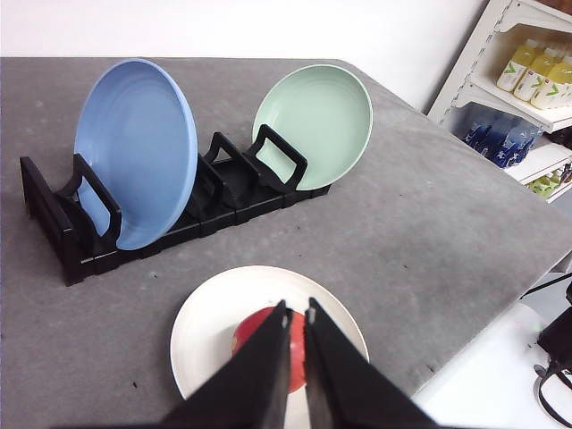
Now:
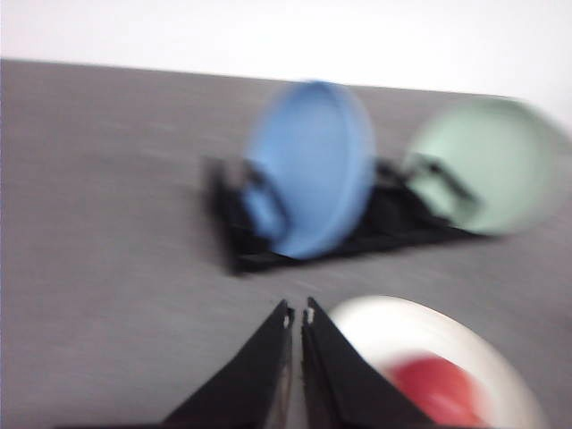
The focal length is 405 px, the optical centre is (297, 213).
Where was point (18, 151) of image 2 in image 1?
out of view
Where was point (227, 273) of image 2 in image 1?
[61, 282]
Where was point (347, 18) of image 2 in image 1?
out of view
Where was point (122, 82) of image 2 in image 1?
out of view
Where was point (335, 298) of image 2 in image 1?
[187, 278]
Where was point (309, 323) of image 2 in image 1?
on the gripper
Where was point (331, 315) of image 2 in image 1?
[184, 295]
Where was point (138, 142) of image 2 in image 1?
out of view
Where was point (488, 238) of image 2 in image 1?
[320, 192]
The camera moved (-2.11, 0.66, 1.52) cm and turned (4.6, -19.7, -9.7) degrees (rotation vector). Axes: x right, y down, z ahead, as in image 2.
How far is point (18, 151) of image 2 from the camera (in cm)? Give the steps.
In image 1: out of view, so can't triangulate
Depth by eye ≈ 53.3 cm
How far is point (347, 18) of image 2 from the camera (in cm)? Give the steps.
In image 1: out of view, so can't triangulate
Depth by eye ≈ 82.5 cm
